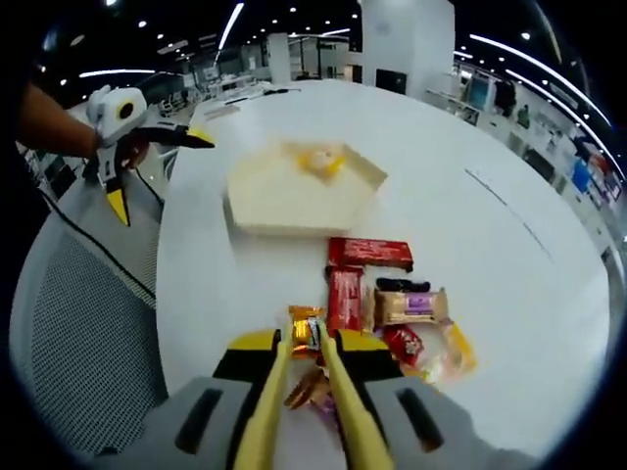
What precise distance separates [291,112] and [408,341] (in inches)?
27.25

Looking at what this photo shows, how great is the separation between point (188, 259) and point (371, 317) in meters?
0.21

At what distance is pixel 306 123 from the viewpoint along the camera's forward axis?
19.32 inches

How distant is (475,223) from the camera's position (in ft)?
0.76

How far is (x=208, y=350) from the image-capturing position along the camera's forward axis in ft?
0.49

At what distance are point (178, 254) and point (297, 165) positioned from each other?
221 mm

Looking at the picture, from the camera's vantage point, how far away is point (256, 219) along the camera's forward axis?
0.24m

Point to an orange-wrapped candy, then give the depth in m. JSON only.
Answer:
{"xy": [305, 330], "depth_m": 0.128}

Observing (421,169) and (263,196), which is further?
(421,169)

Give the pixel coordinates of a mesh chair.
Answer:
(77, 323)

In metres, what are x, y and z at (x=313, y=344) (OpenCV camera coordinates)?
(0.003, 0.066, 0.119)

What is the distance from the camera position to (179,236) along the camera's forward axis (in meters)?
0.24

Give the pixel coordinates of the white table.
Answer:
[508,264]

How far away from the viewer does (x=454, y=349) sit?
0.13 m

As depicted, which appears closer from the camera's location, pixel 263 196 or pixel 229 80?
pixel 263 196

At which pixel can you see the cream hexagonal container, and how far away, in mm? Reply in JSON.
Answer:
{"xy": [293, 191], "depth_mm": 278}

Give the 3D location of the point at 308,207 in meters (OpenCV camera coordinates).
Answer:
(-0.002, -0.041, 0.255)

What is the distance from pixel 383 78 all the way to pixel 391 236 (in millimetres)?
2843

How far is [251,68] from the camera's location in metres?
4.15

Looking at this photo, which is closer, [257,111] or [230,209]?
[230,209]

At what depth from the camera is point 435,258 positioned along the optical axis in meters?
0.20
